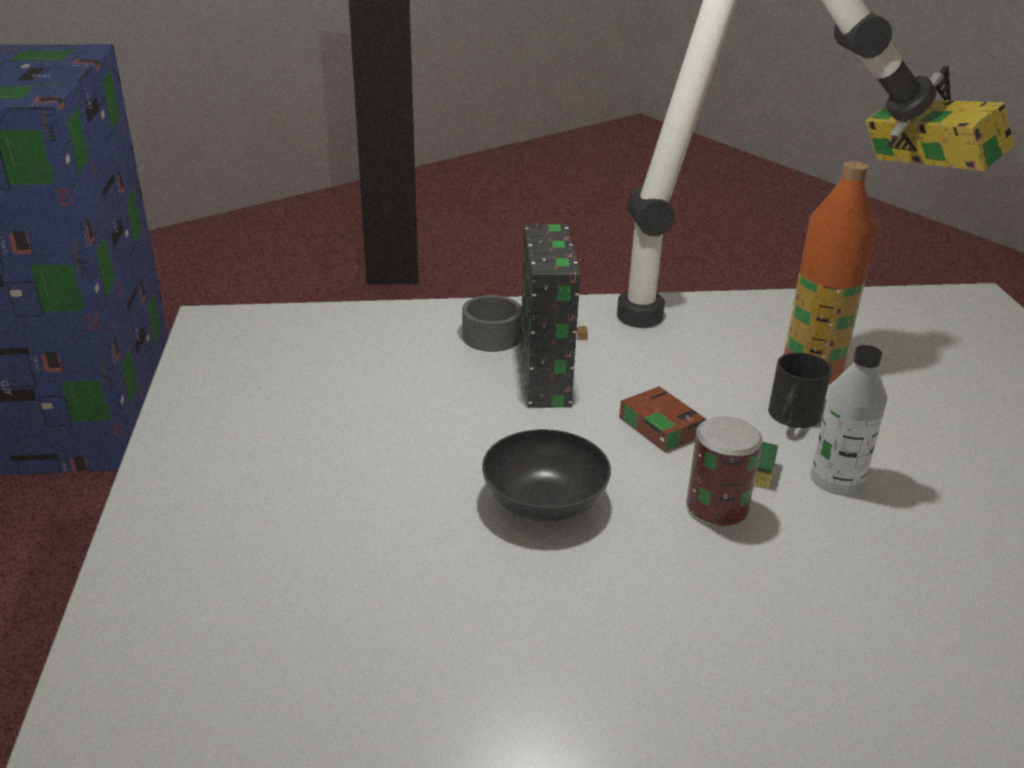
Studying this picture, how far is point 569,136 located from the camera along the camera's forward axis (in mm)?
4374

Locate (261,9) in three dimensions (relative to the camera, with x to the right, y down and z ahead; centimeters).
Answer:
(-84.4, -126.2, 333.9)

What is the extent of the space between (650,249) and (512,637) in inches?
27.61

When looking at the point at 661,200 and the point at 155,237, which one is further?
the point at 155,237

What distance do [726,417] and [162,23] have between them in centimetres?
270.6

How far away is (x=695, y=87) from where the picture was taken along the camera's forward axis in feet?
4.48

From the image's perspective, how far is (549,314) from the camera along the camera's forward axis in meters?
1.27

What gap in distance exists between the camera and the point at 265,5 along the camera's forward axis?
131.54 inches

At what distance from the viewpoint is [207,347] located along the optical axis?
1.47m

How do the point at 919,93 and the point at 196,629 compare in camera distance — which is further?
the point at 919,93

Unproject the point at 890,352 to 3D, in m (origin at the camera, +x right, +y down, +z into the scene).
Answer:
(0.573, -0.048, 1.500)

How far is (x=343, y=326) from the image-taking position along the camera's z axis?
153.1 cm

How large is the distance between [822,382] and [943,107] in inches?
19.77

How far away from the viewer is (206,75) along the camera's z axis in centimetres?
332.1

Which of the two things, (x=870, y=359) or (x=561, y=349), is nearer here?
(x=870, y=359)

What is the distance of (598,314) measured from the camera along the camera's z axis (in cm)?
158.2

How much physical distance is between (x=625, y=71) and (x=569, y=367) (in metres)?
3.51

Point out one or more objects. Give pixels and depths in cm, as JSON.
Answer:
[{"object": "bottle", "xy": [850, 425], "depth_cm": 115.3}]
